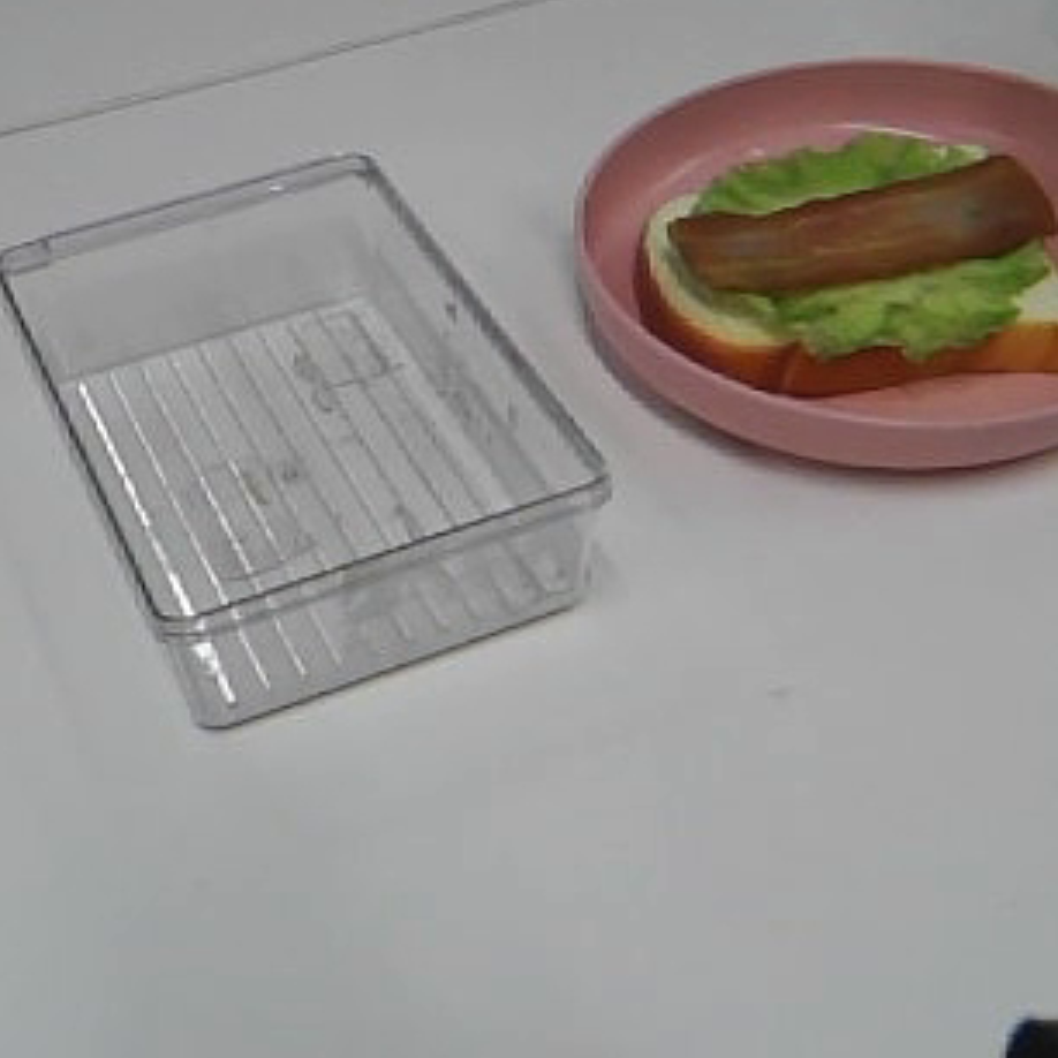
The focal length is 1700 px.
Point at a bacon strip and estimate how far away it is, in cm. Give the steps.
Position in the image: (983, 209)
Edge pixels: (690, 266), (1046, 196)
Apparent size = sqrt((1046 - 690)**2 + (266 - 196)**2) = 363 px
Real size ~ 12.2 cm
Depth = focal length * real size / apparent size = 1700 * 12.2 / 363 = 57.1 cm
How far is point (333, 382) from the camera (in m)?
0.577
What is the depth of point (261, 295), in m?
0.596
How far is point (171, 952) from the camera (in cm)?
42.8
